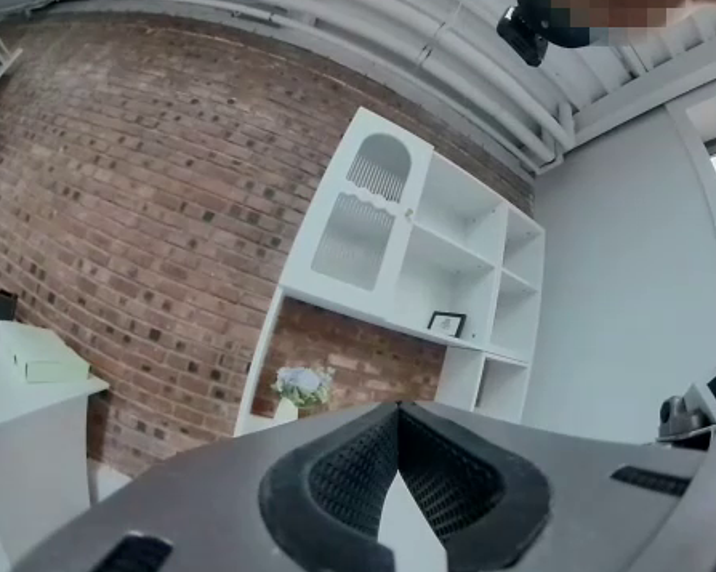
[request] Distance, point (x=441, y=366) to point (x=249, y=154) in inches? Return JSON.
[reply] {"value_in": 48.8}
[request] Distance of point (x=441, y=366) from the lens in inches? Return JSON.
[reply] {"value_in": 40.8}
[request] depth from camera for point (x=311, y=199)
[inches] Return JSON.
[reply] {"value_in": 37.6}
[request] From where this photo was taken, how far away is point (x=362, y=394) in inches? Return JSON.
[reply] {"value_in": 36.2}
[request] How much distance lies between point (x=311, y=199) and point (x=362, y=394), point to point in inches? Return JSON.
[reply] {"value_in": 32.0}
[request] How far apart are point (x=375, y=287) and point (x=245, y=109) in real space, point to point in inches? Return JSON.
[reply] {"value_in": 39.3}
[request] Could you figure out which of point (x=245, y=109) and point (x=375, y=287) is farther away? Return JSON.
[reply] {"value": "point (x=245, y=109)"}
